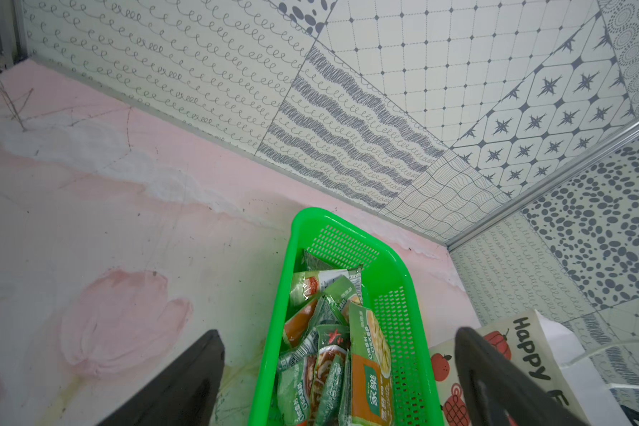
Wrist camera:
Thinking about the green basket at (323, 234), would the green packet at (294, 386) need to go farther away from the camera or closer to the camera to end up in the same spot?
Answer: farther
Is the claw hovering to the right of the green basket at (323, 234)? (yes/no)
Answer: yes
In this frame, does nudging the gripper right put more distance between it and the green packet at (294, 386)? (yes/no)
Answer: yes
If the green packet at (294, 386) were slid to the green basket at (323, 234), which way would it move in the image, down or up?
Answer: up
